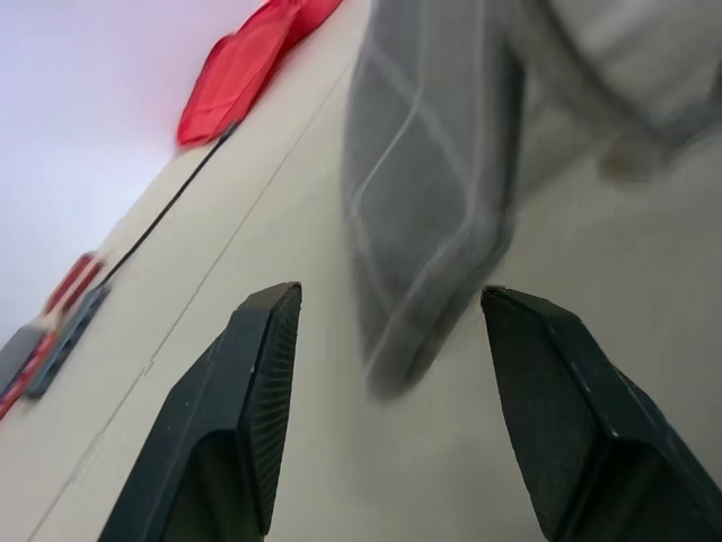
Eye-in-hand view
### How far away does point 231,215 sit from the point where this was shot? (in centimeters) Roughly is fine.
35cm

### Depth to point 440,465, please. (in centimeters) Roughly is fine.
10cm

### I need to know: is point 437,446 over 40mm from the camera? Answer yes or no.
yes

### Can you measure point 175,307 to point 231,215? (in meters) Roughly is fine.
0.09m

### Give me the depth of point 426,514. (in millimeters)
92mm

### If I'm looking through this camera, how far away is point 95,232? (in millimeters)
626mm

